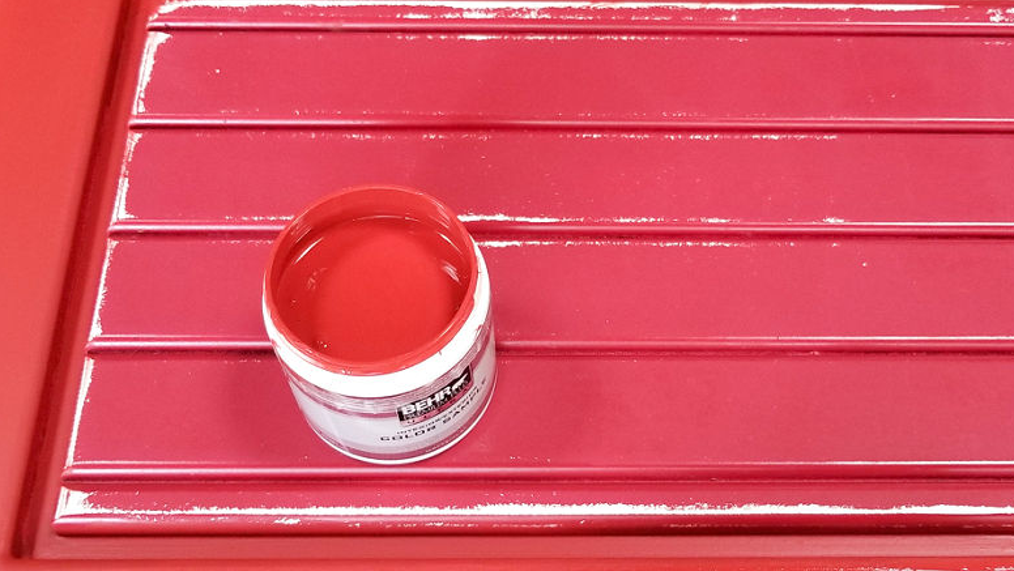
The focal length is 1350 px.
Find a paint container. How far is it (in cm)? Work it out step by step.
Pixel: (380, 322)
Edges: (348, 190), (417, 460)
Apparent size = √((417 - 348)² + (460 - 190)²) = 279 px
Actual size ≈ 9.1 cm
Depth = focal length · actual size / apparent size = 1350 · 9.1 / 279 = 44.0 cm
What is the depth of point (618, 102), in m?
0.529
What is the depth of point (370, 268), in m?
0.449
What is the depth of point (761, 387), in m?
0.485
